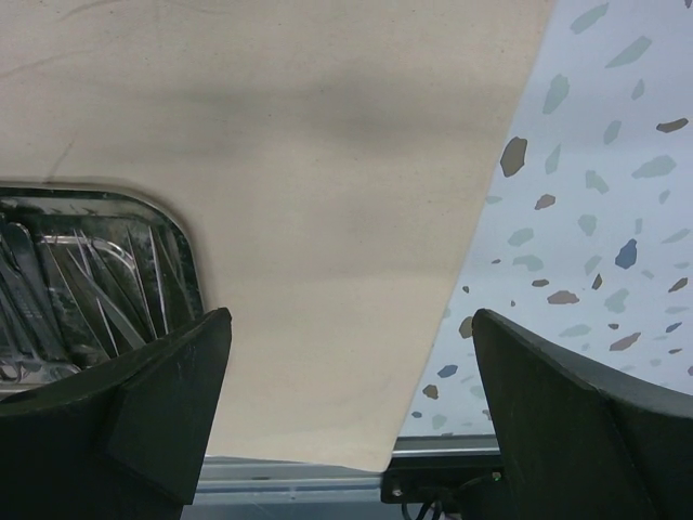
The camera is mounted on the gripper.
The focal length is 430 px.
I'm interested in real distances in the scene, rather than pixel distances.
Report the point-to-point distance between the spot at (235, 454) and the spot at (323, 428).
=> Around 85 mm.
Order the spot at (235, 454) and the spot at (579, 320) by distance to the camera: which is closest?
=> The spot at (579, 320) is the nearer one.
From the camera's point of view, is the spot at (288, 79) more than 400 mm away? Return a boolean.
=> false
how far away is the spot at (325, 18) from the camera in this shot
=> Maybe 169 mm.
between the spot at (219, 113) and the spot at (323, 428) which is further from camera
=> The spot at (323, 428), I'd say.
